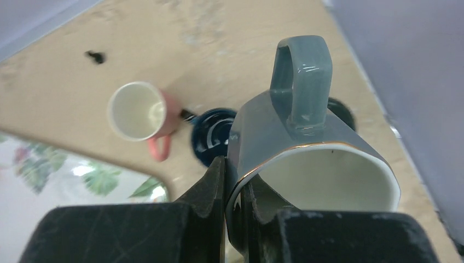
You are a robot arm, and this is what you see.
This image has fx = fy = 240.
<question>If this image were shown on a transparent display and viewed from its front, is the pink mug to the right or left of the arched handle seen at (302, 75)?
[1] left
[2] right</question>
<answer>1</answer>
<question>In a mirrored, selfie-style preview of this shot, which way from the arched handle is the pink mug: left or right?
[1] left
[2] right</question>
<answer>2</answer>
